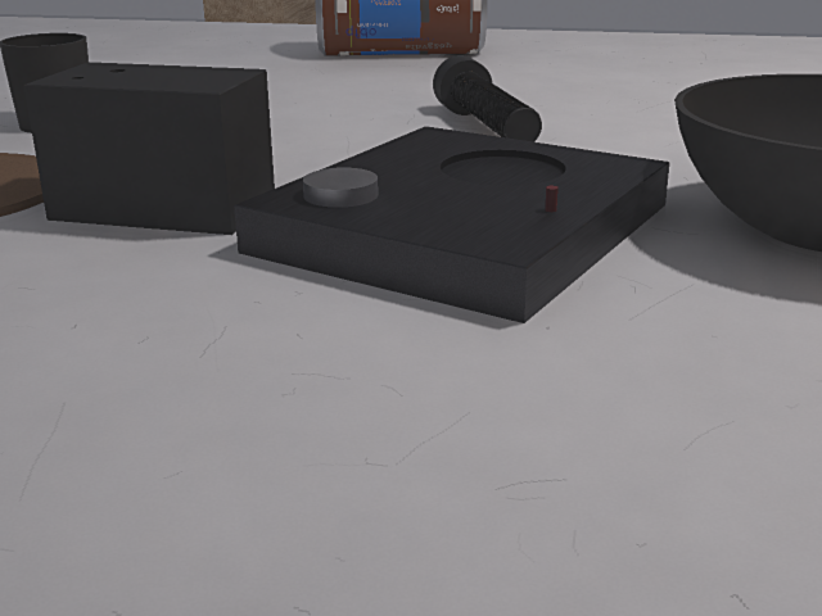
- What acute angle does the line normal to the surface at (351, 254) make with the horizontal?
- about 0 degrees
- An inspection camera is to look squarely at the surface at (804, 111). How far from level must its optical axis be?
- about 24 degrees
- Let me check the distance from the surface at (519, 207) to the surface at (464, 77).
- about 20.8 cm
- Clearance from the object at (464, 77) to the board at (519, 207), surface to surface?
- about 2.6 cm
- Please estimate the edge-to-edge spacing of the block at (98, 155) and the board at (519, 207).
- about 1.5 cm
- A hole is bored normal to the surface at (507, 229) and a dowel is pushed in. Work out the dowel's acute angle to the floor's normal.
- about 0 degrees
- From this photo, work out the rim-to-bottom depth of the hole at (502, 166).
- about 0.3 cm
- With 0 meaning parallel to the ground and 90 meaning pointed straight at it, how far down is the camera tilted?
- about 25 degrees
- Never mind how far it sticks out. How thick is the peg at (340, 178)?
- about 2.8 cm
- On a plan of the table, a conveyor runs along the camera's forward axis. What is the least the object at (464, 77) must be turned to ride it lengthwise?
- about 14 degrees
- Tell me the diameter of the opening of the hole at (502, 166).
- about 5.1 cm
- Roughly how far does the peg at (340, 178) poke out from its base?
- about 0.7 cm
